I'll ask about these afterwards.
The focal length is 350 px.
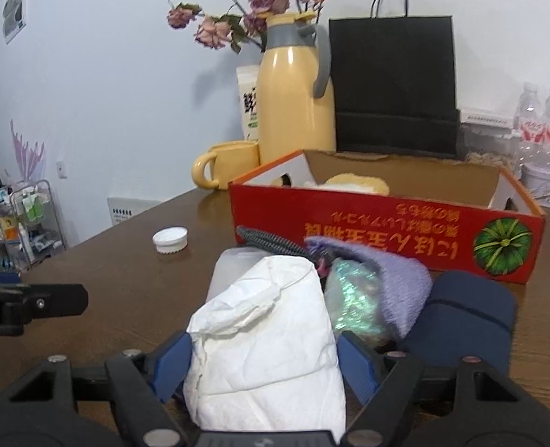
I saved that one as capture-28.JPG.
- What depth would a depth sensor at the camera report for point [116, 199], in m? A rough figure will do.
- ~1.27 meters.
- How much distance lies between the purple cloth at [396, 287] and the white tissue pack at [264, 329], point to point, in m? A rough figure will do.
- ~0.09 meters.
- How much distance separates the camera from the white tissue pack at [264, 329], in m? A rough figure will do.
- ~0.14 meters.
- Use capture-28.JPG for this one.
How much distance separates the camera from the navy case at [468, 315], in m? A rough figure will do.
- ~0.19 meters.
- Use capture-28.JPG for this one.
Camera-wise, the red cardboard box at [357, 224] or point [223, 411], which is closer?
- Point [223, 411].
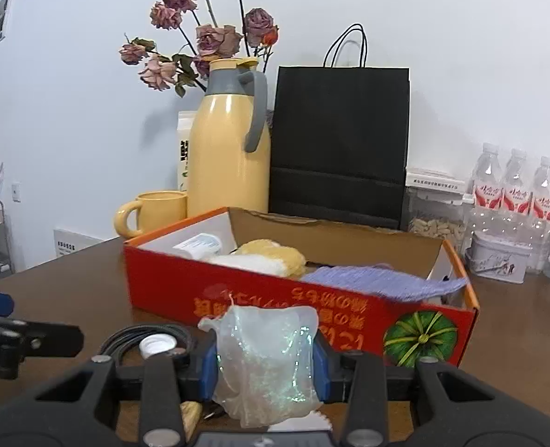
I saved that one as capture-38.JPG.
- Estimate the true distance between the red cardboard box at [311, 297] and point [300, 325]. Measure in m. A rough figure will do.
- ~0.13 meters.
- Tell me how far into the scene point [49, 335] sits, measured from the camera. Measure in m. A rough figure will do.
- ~0.14 meters.
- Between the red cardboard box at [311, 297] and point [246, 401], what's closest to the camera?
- Point [246, 401].
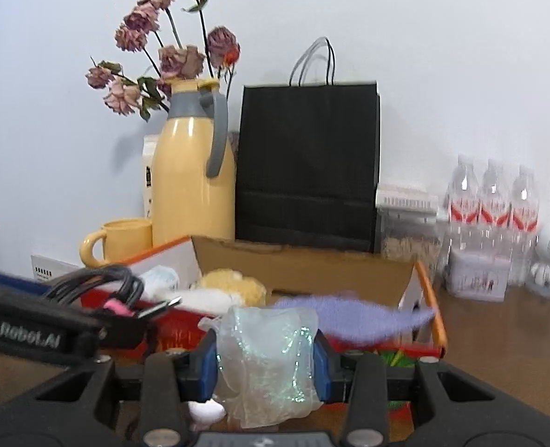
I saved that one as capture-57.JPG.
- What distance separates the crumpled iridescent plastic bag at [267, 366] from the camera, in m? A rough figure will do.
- ~0.12 meters.
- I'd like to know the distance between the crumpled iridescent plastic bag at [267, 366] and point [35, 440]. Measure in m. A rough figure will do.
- ~0.09 meters.
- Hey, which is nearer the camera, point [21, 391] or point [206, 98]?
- Point [21, 391].
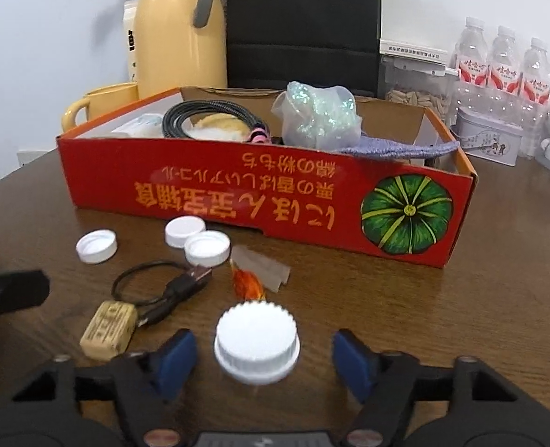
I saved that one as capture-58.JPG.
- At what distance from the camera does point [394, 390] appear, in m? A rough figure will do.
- ~0.07 meters.
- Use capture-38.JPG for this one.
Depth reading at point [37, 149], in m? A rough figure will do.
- ~1.16 meters.
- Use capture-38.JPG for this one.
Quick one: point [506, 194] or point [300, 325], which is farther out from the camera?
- Point [506, 194].
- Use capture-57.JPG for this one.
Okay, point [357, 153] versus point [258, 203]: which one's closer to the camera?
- Point [357, 153].
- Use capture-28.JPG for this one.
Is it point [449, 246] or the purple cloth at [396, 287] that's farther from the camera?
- Point [449, 246].
